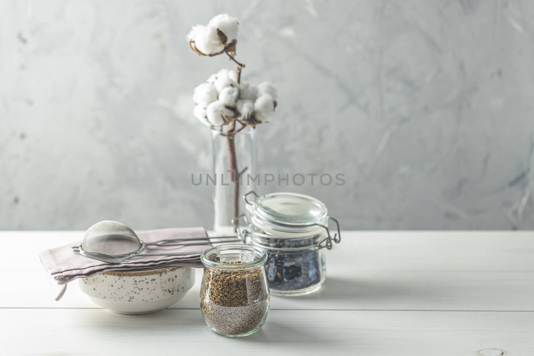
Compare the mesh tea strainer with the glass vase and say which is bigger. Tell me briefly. Going with the mesh tea strainer.
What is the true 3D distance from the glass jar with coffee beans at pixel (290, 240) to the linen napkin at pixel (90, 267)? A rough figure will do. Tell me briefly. Close to 8 inches.
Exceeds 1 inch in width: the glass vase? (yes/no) Yes.
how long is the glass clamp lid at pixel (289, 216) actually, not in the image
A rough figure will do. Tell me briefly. Maybe 4 inches.
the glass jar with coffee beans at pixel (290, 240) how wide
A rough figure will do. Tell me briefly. Something like 3 inches.
